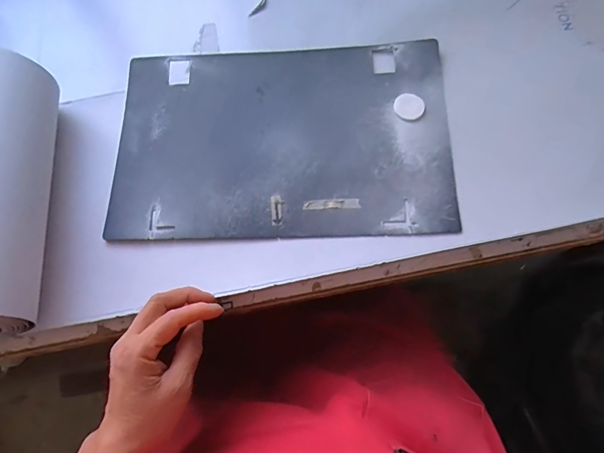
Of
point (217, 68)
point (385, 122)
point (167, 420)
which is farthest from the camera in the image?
point (217, 68)

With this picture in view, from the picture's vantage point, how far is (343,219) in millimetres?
392

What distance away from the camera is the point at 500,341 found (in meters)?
0.91

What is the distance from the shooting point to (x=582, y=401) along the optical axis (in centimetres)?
64.3

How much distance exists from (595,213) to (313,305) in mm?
358

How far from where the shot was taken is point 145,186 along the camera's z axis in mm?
415

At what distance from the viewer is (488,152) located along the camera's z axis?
1.407 ft

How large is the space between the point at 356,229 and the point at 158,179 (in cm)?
21.4

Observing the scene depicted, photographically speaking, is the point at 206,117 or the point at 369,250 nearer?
the point at 369,250

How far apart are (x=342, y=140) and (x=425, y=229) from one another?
0.13 m

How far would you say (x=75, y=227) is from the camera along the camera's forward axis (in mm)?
397

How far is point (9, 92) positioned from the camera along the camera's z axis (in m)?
0.52

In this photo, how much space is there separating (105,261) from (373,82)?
342 mm

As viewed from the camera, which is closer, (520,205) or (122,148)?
(520,205)

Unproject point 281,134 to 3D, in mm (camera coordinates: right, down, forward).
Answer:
(-22, -99, 425)

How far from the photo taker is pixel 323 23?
20.23 inches

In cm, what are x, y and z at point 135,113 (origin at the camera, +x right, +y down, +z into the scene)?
(-19.0, -12.9, 44.8)

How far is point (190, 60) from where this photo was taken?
0.47 m

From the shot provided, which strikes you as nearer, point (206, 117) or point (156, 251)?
point (156, 251)

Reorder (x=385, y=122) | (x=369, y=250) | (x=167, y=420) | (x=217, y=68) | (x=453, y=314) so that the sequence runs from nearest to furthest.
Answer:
(x=167, y=420)
(x=369, y=250)
(x=385, y=122)
(x=217, y=68)
(x=453, y=314)

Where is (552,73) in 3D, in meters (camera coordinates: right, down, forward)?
(0.293, -0.178, 0.459)

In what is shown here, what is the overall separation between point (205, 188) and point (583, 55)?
0.46 m

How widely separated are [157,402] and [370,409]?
199 millimetres
